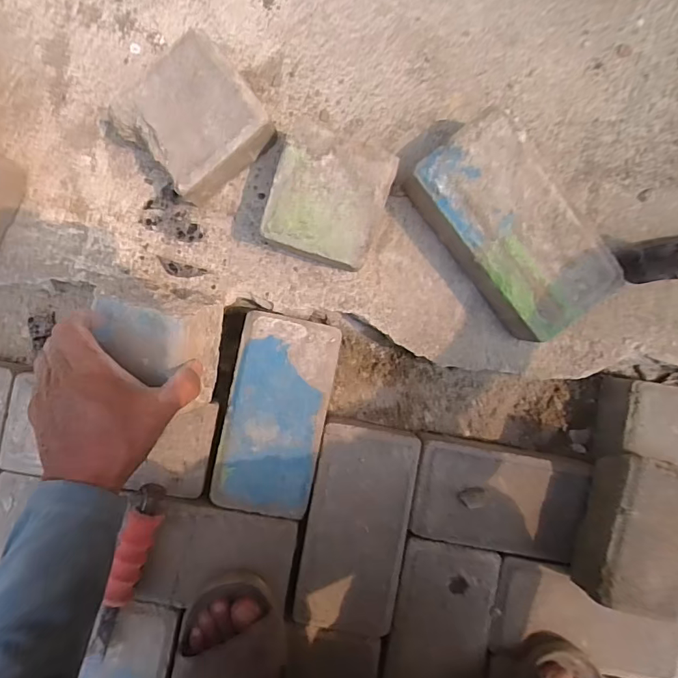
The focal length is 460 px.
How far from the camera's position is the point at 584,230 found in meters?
0.421

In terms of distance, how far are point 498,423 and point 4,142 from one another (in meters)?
0.622

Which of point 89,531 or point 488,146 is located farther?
point 488,146

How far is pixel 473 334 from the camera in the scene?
494 millimetres

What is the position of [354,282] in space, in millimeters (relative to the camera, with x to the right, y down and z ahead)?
(16, -60, 485)

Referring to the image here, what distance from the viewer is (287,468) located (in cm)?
48.2

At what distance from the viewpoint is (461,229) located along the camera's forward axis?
0.421m

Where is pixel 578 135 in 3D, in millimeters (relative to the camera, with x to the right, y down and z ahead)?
(248, -211, 471)

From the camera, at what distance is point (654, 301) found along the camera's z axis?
0.501 m

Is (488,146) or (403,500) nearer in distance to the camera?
(488,146)

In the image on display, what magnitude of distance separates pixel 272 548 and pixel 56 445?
0.792 feet

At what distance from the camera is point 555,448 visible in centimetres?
55.6

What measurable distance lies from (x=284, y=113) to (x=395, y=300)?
22.5cm

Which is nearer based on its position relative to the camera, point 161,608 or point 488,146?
point 488,146

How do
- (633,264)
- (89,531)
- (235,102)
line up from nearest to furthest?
(89,531)
(235,102)
(633,264)

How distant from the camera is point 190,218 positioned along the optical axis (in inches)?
18.61

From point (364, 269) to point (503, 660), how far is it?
439mm

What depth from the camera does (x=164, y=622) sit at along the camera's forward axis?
474mm

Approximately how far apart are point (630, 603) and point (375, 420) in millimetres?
299

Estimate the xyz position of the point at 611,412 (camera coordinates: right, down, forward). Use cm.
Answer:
(31.1, 8.4, 51.9)

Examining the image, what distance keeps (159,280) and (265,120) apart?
19.8cm

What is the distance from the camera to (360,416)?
534 millimetres

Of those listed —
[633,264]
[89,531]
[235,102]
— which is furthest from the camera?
[633,264]
